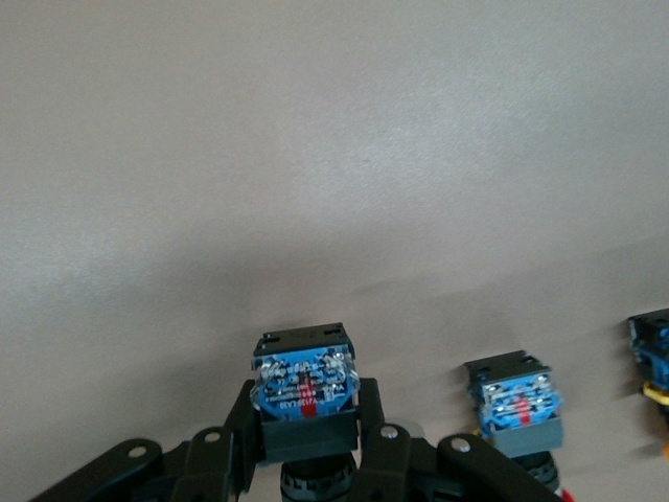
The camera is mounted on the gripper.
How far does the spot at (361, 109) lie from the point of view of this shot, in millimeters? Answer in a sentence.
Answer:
Its depth is about 194 mm.
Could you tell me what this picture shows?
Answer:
It shows black jointed gripper-like parts at the bottom and a few black-topped blue objects at the lower right, against a plain greyish surface.
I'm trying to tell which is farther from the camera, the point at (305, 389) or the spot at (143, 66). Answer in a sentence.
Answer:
The spot at (143, 66) is further away.
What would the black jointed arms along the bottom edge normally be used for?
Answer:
They look like parts of a gripper, which is normally used for grasping and holding things.
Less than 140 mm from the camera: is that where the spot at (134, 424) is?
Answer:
no
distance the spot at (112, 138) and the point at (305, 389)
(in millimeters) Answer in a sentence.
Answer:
The distance is about 153 mm.
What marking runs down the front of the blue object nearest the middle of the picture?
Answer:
It has a red vertical stripe down its front.
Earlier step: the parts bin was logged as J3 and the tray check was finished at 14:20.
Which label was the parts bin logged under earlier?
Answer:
The parts bin was logged as J3.
